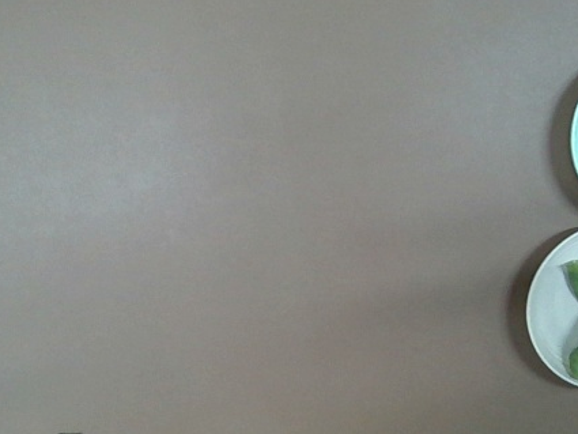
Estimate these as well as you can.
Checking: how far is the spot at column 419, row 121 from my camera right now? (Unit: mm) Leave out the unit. 611
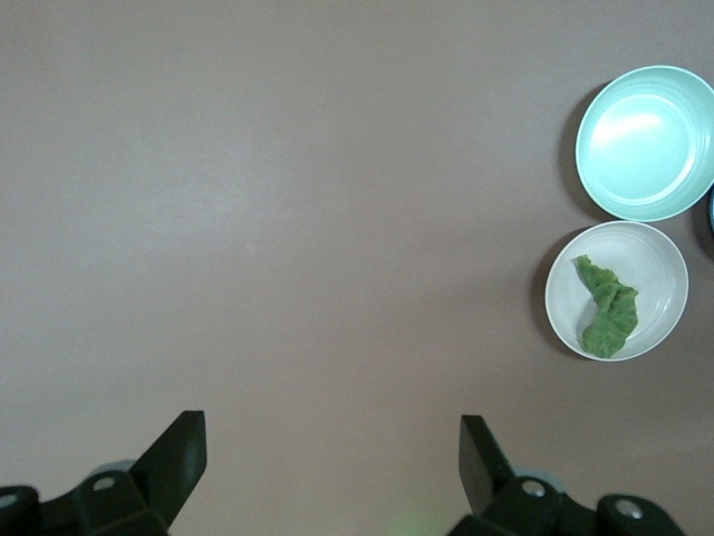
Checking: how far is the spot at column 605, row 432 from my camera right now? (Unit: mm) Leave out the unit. 650
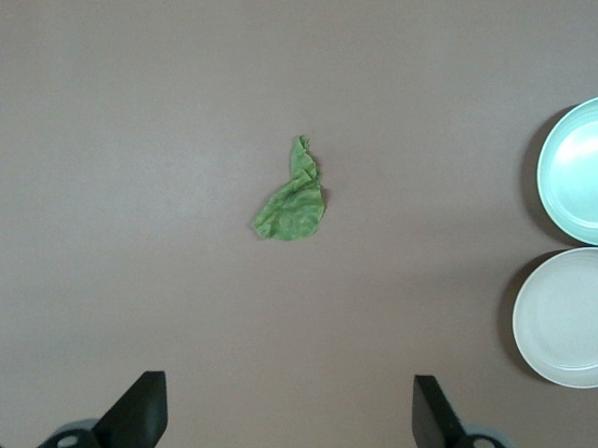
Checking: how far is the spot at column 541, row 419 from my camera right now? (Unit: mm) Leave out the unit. 585
